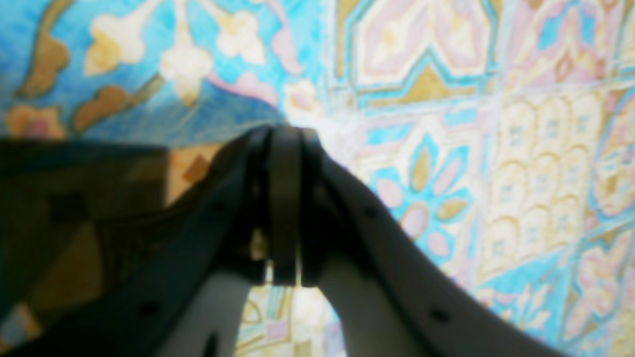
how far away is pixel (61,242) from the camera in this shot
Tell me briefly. Maybe 94 mm.
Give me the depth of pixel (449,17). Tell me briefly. Close to 137 mm.
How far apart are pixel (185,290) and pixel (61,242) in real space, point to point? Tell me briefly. 59 mm
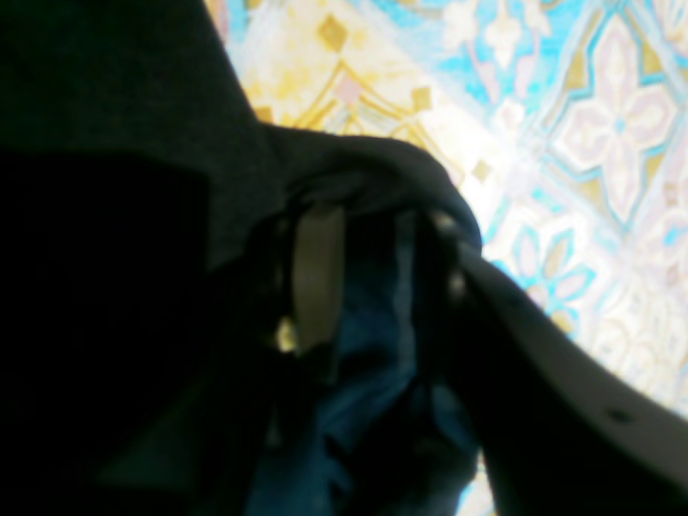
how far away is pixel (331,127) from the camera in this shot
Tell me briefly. Maybe 112 mm.
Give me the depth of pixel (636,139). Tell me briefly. Close to 173 mm.
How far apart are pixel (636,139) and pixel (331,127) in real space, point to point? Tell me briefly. 147 mm
